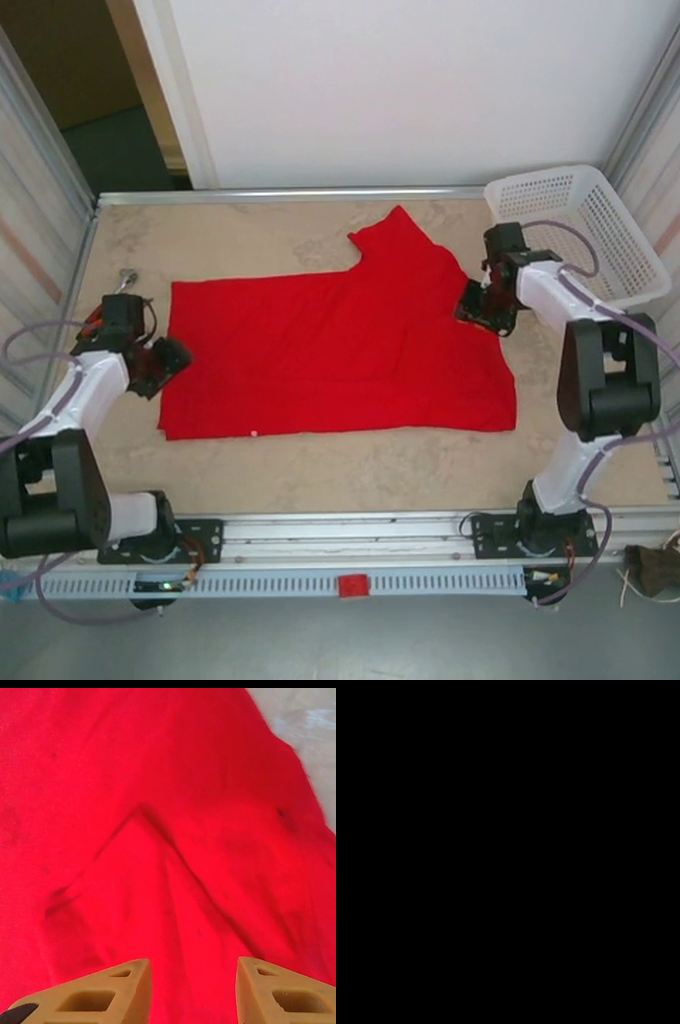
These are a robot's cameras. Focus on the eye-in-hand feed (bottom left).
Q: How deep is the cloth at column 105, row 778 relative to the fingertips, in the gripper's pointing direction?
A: 10.3 cm
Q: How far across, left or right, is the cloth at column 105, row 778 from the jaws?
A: left 5.1 cm
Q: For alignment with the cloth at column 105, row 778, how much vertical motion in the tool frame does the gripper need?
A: up 4.2 cm
